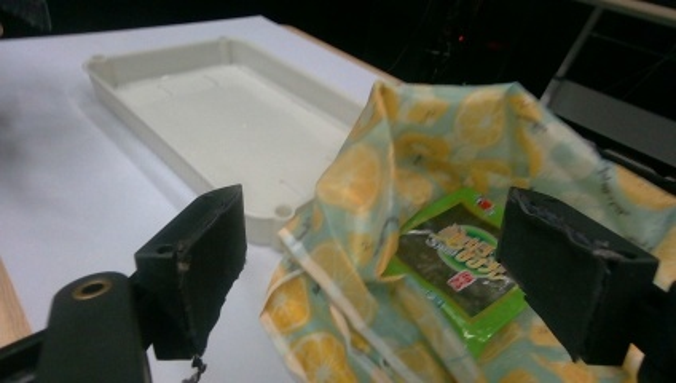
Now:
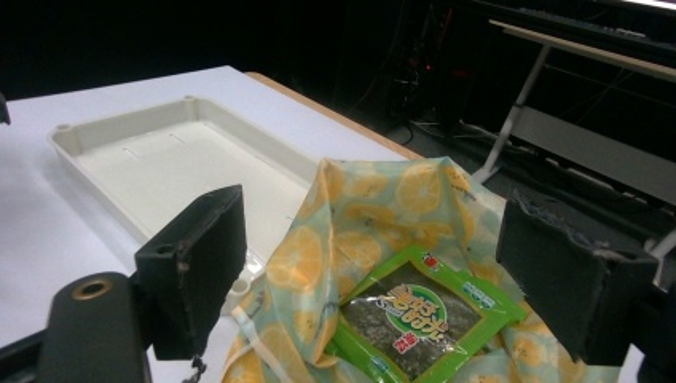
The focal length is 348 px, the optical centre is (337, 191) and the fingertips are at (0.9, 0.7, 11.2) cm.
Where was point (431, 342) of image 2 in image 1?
[489, 282]
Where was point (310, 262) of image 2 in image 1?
[364, 183]
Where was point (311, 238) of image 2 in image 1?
[367, 156]
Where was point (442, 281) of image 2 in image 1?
[498, 224]
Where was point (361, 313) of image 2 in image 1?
[410, 250]
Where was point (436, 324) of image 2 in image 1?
[493, 265]
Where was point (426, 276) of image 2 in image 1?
[480, 219]
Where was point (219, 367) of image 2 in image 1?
[260, 294]
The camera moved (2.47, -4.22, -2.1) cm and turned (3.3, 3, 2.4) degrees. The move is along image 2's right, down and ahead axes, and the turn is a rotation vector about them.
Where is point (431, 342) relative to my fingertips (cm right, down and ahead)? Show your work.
Match in image 1: (489, 282)
Lens distortion: small
With the camera's turn undone = (489, 282) rotated by (-3.3, -3, -2.4) degrees = (474, 295)
Disparity in y = 295 - 342 = -47 px
Pixels from centre = 295 - 191 = 104 px
Depth = (focal length * move down - pixels from centre * move ahead) / disparity = (348 * (-4.22) - 104 * (-2.1)) / (-47) = (-1468.56 - (-218.4)) / (-47) = -1250.16 / (-47) = 26.6 cm
Right of the camera ≈ 7.2 cm
Down from the camera ≈ 11.7 cm
Offset = (right, down, depth) - fingertips = (7.2, 11.7, 26.6) - (0.9, 0.7, 11.2) = (6.3, 11.0, 15.4) cm
Between the fingers? no
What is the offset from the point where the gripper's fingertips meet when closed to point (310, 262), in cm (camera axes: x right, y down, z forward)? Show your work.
Match in image 1: (364, 183)
Lens distortion: small
With the camera's turn undone = (364, 183) rotated by (-3.3, -3, -2.4) degrees = (346, 202)
Disparity in y = 202 - 262 = -60 px
Pixels from centre = 202 - 191 = 11 px
Depth = (focal length * move down - pixels from centre * move ahead) / disparity = (348 * (-4.22) - 11 * (-2.1)) / (-60) = (-1468.56 - (-23.1)) / (-60) = -1445.46 / (-60) = 24.1 cm
Right of the camera = (x - centre x) * depth / focal length = (310 - 337) * 24.1 / 348 = -1.9 cm
Down from the camera = (y - centre y) * depth / focal length = (262 - 191) * 24.1 / 348 = 4.9 cm
Offset = (right, down, depth) - fingertips = (-1.9, 4.9, 24.1) - (0.9, 0.7, 11.2) = (-2.8, 4.2, 12.9) cm
Between the fingers? no
